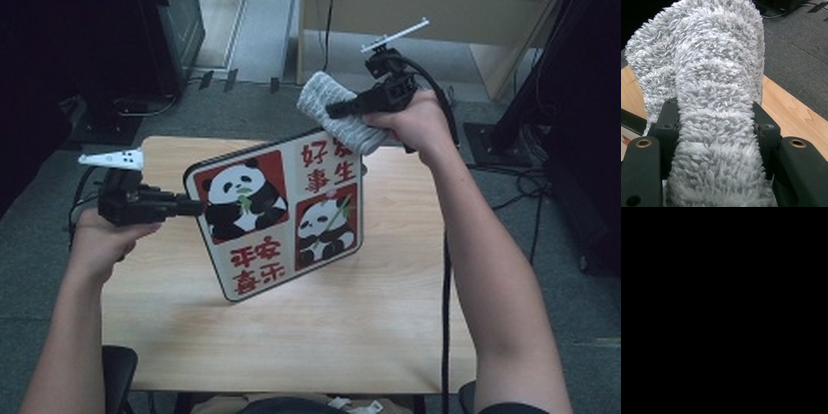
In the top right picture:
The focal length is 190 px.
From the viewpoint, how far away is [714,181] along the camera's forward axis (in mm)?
74

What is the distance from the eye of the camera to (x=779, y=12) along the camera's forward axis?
5.027 ft

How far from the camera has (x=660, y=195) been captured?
1.87 inches

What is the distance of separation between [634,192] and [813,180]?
0.050 m

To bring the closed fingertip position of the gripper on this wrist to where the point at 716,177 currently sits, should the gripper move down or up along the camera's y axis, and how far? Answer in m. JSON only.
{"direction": "down", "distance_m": 0.021}

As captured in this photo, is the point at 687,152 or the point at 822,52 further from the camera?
the point at 822,52

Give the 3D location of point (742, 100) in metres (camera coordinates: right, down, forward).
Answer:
(0.008, -0.001, 0.088)

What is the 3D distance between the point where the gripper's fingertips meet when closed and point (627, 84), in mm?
474

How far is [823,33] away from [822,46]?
0.119m

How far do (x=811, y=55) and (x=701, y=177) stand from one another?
1396 mm

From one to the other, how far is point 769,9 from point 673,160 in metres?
1.715

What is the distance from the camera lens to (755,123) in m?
0.085

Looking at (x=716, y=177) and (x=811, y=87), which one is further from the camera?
(x=811, y=87)

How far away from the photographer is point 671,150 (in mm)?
75

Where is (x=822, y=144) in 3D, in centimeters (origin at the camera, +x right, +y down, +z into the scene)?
(18.5, 7.9, 39.3)

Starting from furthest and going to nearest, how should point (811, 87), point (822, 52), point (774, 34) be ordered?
point (774, 34)
point (822, 52)
point (811, 87)

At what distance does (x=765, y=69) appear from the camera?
1.296m

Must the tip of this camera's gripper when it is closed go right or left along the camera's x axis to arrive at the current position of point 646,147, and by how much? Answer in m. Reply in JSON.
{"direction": "left", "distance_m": 0.019}

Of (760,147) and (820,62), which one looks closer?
(760,147)

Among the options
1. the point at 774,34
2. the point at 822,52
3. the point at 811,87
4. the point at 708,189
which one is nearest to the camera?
the point at 708,189

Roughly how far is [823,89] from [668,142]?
1.251m

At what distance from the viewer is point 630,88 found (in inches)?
19.35

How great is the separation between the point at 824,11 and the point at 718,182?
1726 millimetres

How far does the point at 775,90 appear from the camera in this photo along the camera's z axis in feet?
1.512

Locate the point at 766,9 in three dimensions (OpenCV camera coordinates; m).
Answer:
(0.327, -0.750, 1.568)

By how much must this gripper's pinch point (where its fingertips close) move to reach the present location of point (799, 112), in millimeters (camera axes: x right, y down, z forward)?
(165, 11, 316)

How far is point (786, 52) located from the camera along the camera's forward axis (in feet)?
4.420
